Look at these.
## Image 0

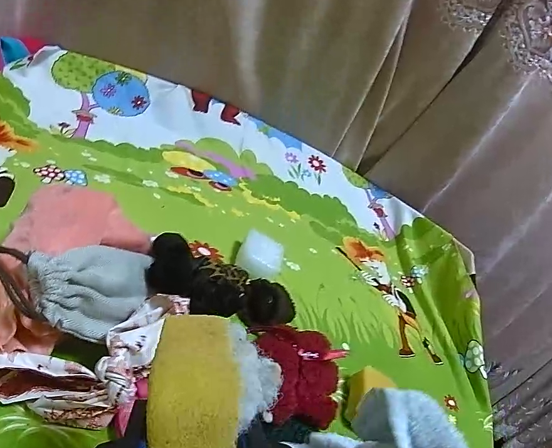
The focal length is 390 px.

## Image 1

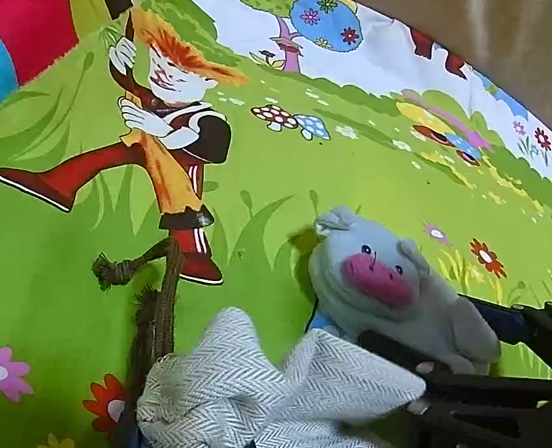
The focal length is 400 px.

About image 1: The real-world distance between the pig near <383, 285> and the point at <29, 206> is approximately 16.1 centimetres.
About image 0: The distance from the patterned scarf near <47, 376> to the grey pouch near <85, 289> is 5.9 centimetres.
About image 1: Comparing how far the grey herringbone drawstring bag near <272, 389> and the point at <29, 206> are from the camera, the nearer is the grey herringbone drawstring bag near <272, 389>.
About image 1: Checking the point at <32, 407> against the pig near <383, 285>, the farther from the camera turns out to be the pig near <383, 285>.
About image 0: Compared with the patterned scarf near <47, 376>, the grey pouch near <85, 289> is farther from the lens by 2.8 centimetres.
